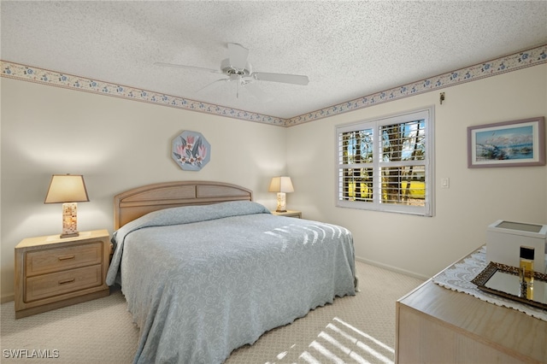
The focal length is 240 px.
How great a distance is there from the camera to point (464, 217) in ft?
8.89

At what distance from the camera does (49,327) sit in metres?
2.09

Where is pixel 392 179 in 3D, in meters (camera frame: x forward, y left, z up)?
(3.38, -1.65, 0.04)

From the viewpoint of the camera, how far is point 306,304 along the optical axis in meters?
2.23

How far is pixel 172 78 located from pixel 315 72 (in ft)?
5.60

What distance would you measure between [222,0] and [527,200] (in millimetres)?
3180

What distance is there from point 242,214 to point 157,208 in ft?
3.80

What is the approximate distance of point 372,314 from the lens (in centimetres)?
229

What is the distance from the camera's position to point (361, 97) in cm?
365

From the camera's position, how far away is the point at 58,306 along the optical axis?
7.85 ft

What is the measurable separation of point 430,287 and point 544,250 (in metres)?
0.65

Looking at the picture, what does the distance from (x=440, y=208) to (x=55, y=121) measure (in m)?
4.54

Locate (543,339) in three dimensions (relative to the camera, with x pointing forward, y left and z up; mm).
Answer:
(748, -826, -483)

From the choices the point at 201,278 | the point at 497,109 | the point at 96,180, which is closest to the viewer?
the point at 201,278

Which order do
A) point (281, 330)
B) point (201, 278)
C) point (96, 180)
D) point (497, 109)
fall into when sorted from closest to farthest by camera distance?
point (201, 278)
point (281, 330)
point (497, 109)
point (96, 180)

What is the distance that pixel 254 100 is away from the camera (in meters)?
3.77

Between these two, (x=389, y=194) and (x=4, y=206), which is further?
(x=389, y=194)

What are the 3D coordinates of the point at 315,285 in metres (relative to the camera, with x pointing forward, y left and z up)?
(2.32, -0.40, -0.99)

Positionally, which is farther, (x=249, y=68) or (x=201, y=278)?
(x=249, y=68)

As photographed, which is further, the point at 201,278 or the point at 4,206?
the point at 4,206

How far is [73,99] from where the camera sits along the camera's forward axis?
2848 mm

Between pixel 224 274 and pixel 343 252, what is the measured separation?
1386 millimetres

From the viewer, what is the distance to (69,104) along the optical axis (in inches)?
111
